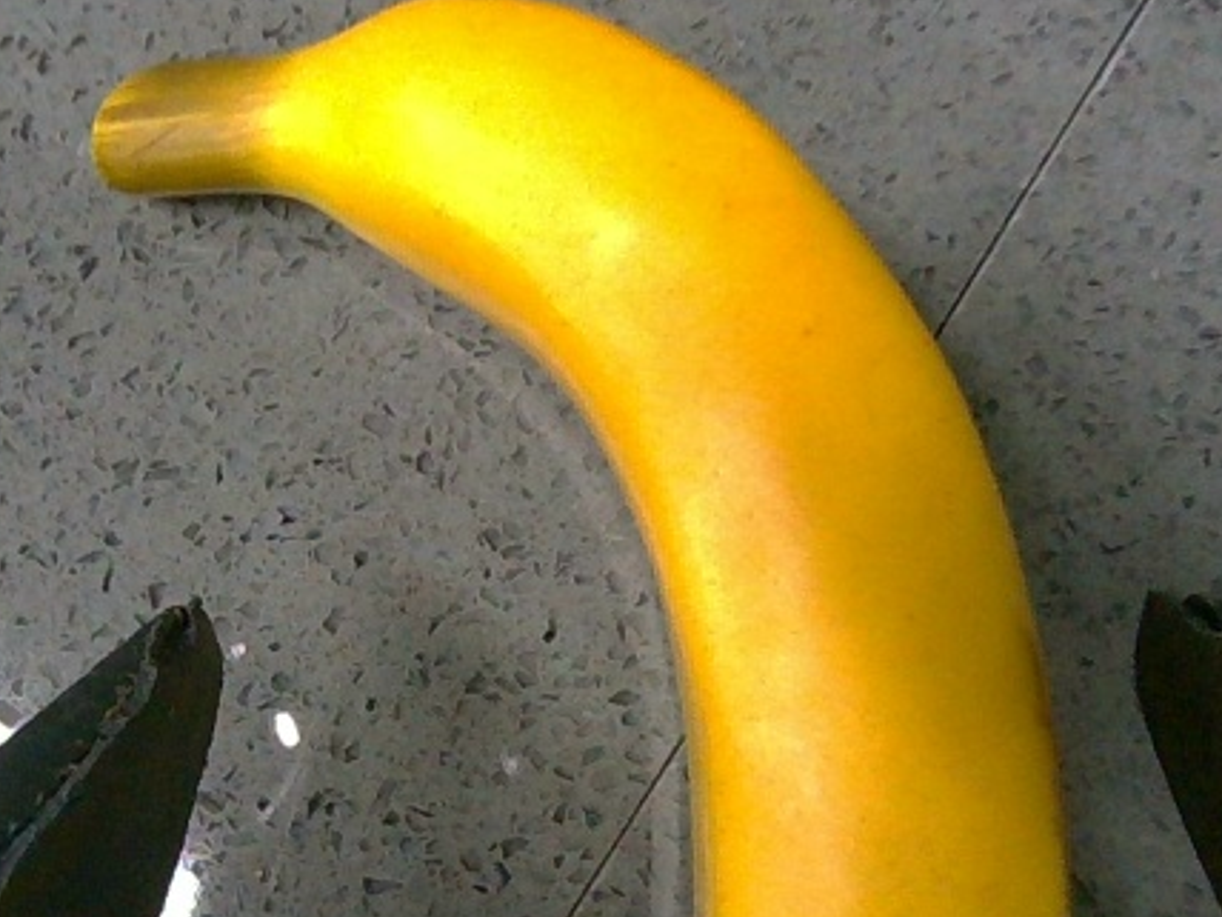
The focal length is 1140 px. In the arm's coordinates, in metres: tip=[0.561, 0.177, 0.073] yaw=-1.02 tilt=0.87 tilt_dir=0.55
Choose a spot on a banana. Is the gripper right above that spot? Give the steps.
Banana: pixel (778, 504)
Where the gripper would land: (616, 664)
Gap right in the image ≈ 0.012 m
Gap up in the image ≈ 0.010 m
Image right, in the arm's axes = (cos(yaw), sin(yaw)) = (cos(-1.02), sin(-1.02)) = (0.523, -0.852)
Image up, in the arm's axes = (-sin(yaw), cos(yaw)) = (0.852, 0.523)
Move = gap right · image right + gap up · image up = 0.012 · (0.523, -0.852) + 0.010 · (0.852, 0.523) = (0.015, -0.005) m
New position = tip + move = (0.561, 0.177) + (0.015, -0.005) = (0.576, 0.172) m
Length of the move = √(0.015² + (-0.005)²) = 0.016 m
Lined up (within 0.02 m)? 0.016 < 0.02, so yes
